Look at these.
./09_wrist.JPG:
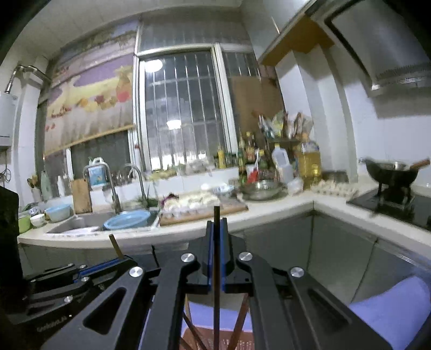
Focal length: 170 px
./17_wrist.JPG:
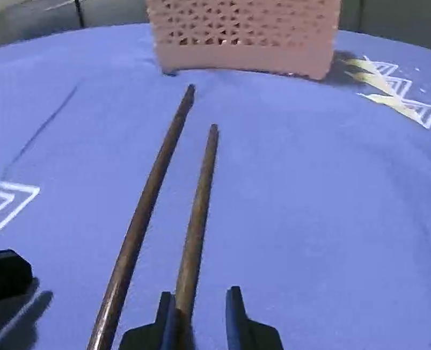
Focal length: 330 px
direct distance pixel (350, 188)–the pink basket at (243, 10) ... 165 millimetres
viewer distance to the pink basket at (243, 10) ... 245 millimetres
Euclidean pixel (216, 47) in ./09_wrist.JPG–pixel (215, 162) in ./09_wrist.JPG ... 1048 millimetres
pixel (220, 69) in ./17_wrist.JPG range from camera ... 285 millimetres
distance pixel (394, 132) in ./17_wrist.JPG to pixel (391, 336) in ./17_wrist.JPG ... 151 millimetres
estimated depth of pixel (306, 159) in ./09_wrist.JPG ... 888 millimetres
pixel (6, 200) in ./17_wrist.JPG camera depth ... 185 millimetres
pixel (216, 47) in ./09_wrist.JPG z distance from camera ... 1096 millimetres
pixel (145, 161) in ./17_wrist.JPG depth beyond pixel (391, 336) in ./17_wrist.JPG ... 87 millimetres
